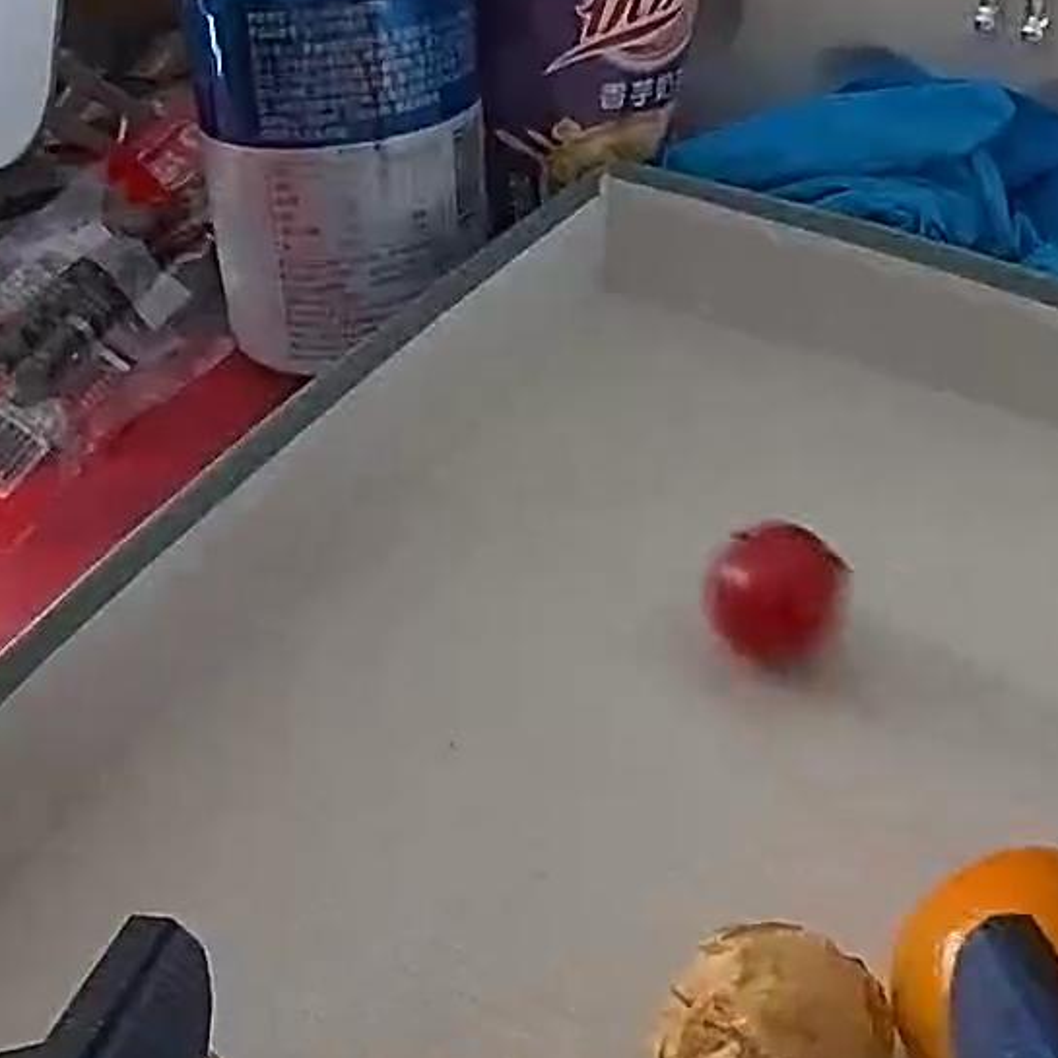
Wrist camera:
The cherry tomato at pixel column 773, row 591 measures 2.3 cm across.
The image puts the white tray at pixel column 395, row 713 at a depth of 19.0 cm.
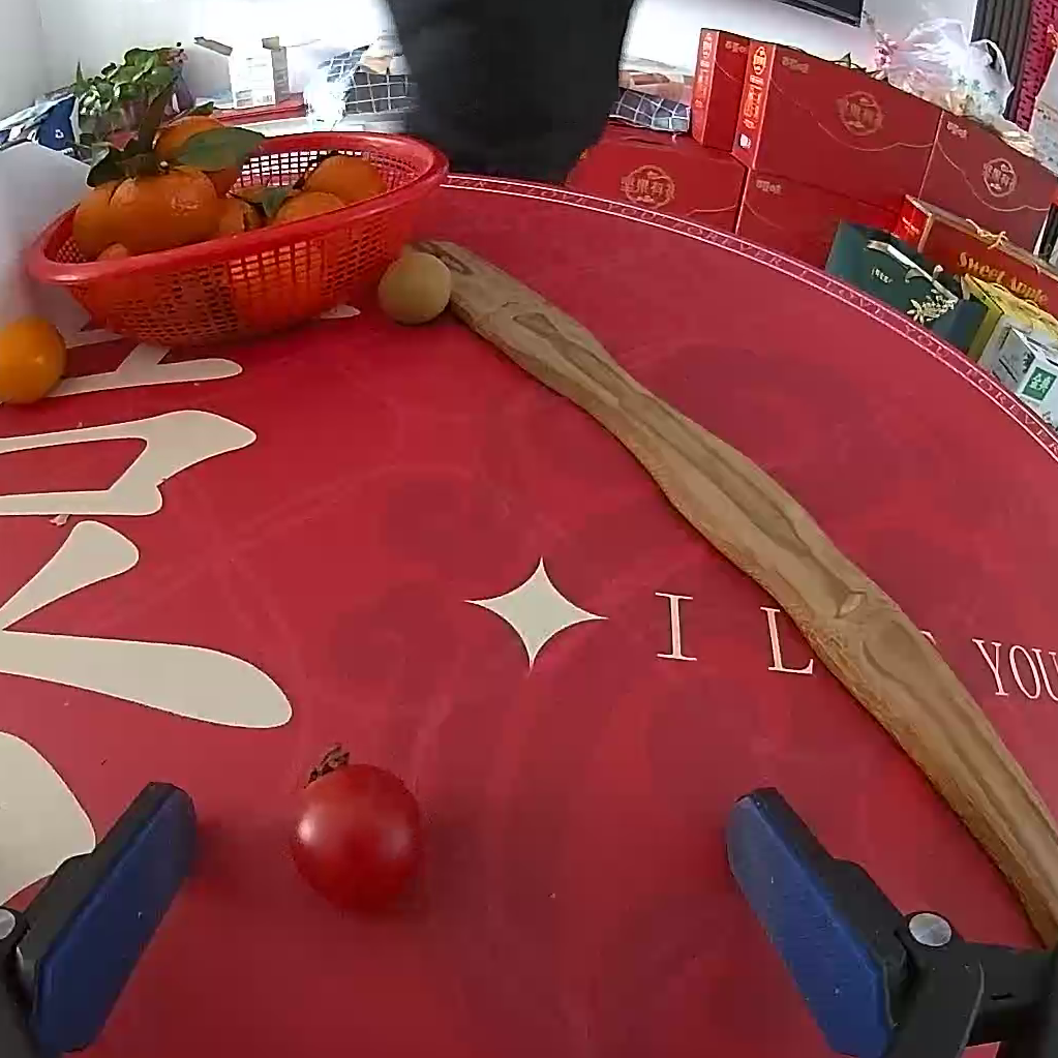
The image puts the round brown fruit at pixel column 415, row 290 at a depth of 19.7 cm.
